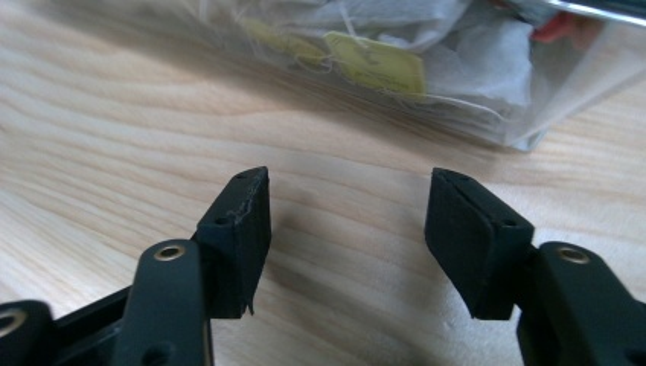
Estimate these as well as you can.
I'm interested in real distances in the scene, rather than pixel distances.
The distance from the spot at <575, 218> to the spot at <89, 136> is 18 centimetres.
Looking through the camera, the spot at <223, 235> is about 7 centimetres away.
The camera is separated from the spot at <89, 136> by 13 centimetres.
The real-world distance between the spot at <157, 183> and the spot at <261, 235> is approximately 6 centimetres.
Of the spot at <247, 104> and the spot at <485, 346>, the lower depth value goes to the spot at <485, 346>.
